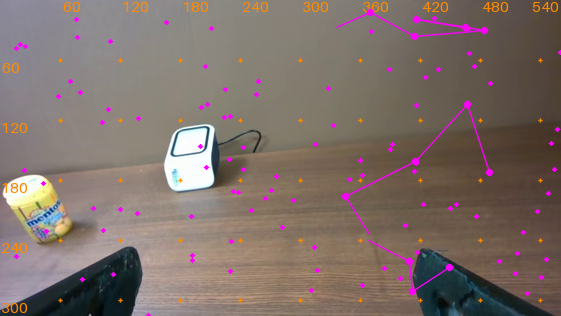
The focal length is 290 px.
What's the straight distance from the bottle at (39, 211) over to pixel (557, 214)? 70.9 centimetres.
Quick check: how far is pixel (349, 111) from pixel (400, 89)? 10.8 centimetres.
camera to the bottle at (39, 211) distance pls 42.7 centimetres.
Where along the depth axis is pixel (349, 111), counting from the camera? 60.1 centimetres.
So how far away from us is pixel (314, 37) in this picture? 54.6 centimetres.
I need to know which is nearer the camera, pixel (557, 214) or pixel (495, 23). Pixel (557, 214).
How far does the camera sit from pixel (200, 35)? 56.4 centimetres.
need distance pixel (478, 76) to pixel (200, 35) 55.2 centimetres.
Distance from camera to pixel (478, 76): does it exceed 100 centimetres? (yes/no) No.
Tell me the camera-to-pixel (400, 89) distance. 57.3 centimetres.
